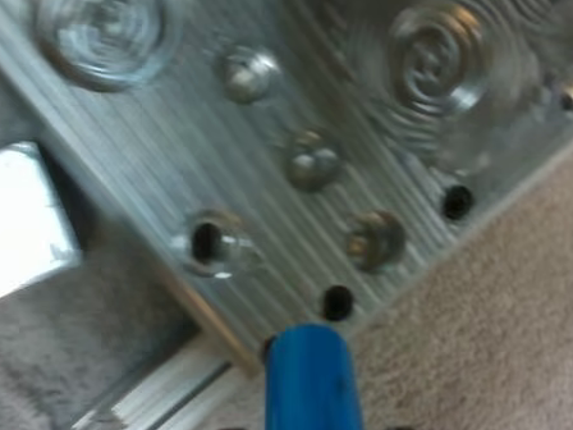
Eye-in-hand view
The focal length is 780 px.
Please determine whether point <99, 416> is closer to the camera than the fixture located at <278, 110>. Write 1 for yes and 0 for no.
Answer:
0
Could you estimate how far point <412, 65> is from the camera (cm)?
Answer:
22.6
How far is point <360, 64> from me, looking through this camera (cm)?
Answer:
22.2
